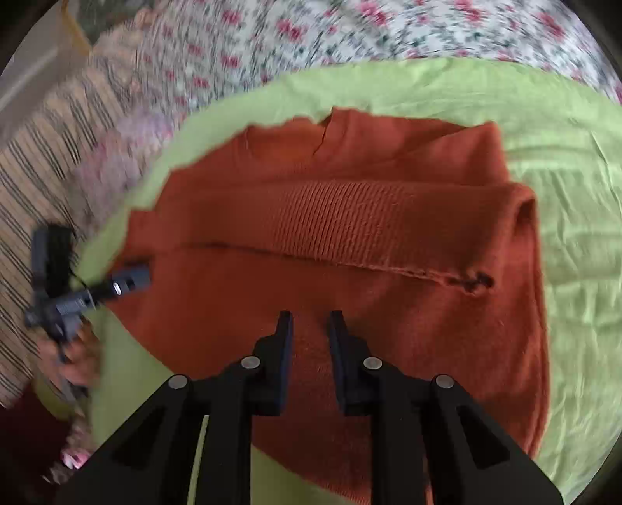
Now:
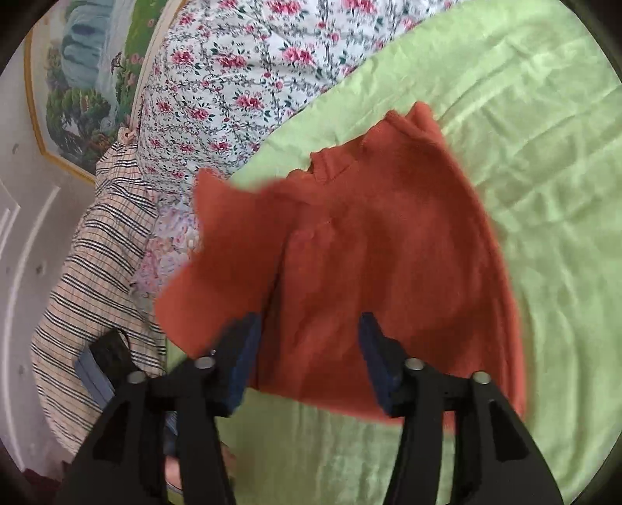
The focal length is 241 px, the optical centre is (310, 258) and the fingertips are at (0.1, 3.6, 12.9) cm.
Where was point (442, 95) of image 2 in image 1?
[515, 133]
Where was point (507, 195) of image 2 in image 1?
[554, 273]
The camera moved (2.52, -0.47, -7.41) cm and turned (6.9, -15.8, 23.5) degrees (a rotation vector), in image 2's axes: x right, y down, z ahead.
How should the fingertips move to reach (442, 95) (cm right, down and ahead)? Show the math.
Match in image 1: (515, 133)
Lens distortion: too large to triangulate
Depth by eye ≈ 18.0 cm
Right of the camera ≈ 13.9 cm
Down from the camera ≈ -17.1 cm
From the fingertips = (right, down, depth) - fingertips = (13.9, -17.1, 18.0) - (0.1, 3.6, 12.9) = (13.8, -20.7, 5.1) cm
Between the fingers? no
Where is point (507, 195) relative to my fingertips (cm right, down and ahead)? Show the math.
Match in image 1: (554, 273)
Lens distortion: too large to triangulate
Depth by eye ≈ 12.1 cm
Right of the camera ≈ 13.7 cm
Down from the camera ≈ -4.4 cm
From the fingertips = (right, down, depth) - fingertips = (13.7, -4.4, 12.1) - (0.1, 3.6, 12.9) = (13.6, -8.0, -0.8) cm
Between the fingers? no
